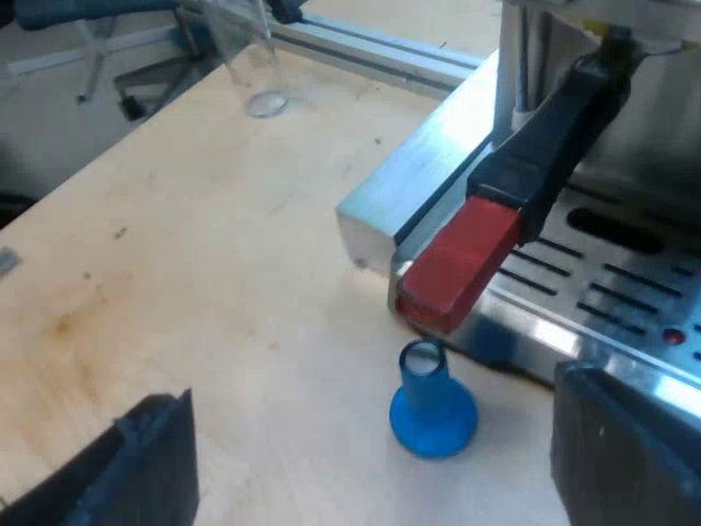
[request] I'm about to grab the blue tamper. How wide is it in m?
[reply] 0.047 meters.
[request] What's the depth to the blue tamper in m?
[reply] 0.354 meters.
